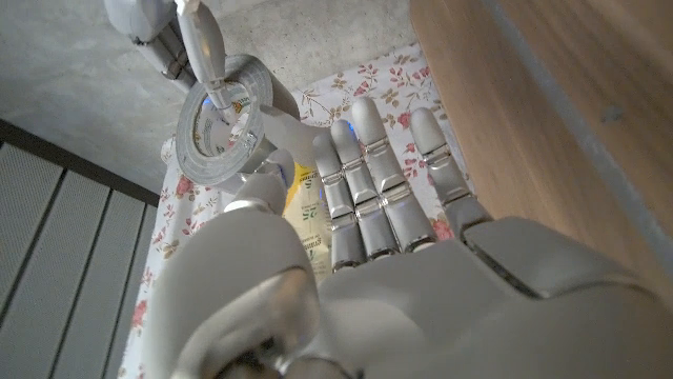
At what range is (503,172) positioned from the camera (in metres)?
0.376

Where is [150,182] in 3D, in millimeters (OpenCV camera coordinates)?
(-1069, -68, 1385)

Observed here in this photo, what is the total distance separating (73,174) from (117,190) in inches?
7.59

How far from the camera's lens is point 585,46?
0.220 meters

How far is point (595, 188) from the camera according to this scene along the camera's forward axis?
9.01 inches

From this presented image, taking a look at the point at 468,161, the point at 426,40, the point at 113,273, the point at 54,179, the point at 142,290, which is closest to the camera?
the point at 468,161

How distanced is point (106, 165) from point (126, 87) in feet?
1.990

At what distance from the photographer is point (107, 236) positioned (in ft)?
3.909

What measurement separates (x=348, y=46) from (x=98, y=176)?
4.445ft

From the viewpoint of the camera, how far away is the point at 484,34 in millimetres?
378

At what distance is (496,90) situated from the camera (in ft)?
1.194

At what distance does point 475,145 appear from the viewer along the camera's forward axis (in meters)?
0.452

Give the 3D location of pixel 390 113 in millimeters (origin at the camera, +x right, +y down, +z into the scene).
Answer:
(175, -222, 688)

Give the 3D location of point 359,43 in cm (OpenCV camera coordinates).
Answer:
(9.2, -45.8, 77.1)

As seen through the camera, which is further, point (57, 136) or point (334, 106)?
point (57, 136)

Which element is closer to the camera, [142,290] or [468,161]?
[468,161]

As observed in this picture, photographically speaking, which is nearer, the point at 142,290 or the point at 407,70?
the point at 142,290

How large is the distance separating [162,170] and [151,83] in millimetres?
570

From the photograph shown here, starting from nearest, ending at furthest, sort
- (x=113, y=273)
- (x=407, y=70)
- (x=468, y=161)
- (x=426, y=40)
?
(x=468, y=161)
(x=426, y=40)
(x=407, y=70)
(x=113, y=273)

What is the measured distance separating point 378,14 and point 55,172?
4.759 ft

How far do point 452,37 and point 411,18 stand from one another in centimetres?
29.6

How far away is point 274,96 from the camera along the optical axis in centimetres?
23.3

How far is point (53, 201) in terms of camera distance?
1.006 m
